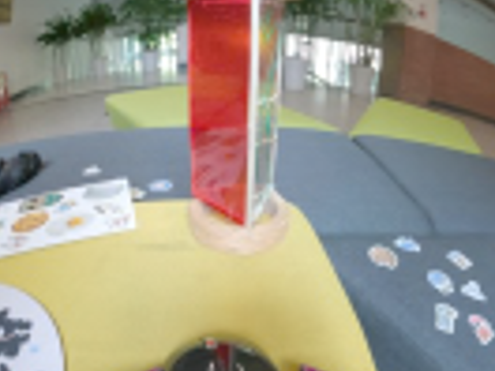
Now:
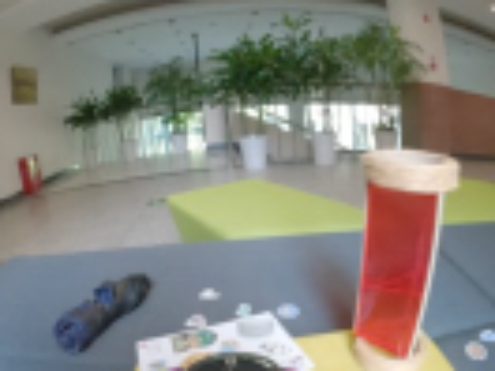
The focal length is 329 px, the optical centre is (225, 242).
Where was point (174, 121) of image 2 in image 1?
[147, 39]
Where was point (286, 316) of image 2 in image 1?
[157, 190]
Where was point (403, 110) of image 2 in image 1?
[384, 51]
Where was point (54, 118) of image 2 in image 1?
[26, 36]
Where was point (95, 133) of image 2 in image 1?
[67, 50]
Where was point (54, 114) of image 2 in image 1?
[27, 32]
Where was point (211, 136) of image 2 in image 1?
[183, 55]
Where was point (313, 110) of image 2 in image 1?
[290, 39]
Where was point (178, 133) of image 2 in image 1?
[149, 50]
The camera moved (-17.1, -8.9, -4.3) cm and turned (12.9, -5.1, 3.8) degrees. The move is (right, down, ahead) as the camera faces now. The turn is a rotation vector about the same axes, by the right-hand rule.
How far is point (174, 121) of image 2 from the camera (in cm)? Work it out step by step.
In image 1: (147, 39)
Lens distortion: too large to triangulate
Depth by eye ~ 570.0 cm
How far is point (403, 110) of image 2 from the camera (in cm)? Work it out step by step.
In image 1: (384, 51)
Lens distortion: too large to triangulate
Depth by eye ~ 417.0 cm
